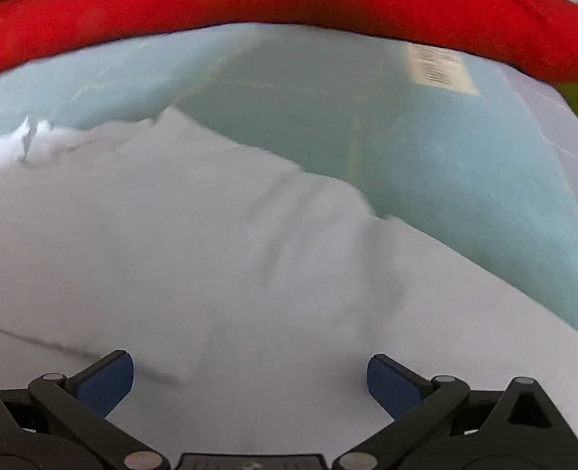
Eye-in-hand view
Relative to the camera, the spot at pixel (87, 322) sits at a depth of 15.1cm.
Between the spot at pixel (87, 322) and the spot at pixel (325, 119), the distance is 22.0cm.
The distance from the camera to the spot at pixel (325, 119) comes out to 27.6cm.
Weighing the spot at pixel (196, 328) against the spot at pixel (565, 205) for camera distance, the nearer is the spot at pixel (196, 328).
